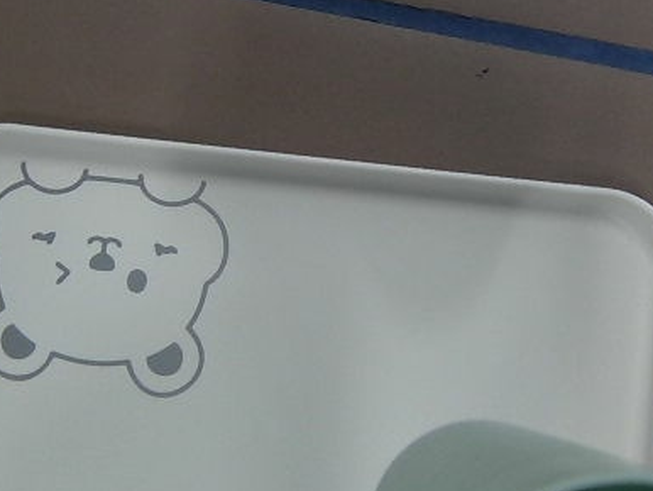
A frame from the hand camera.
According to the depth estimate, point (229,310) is 326 mm from the camera.
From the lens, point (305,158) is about 324 mm away.
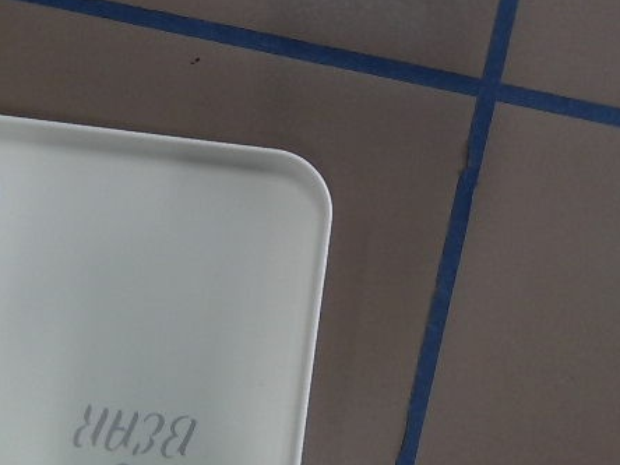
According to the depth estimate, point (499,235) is 359 mm from the camera.
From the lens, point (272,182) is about 352 mm away.
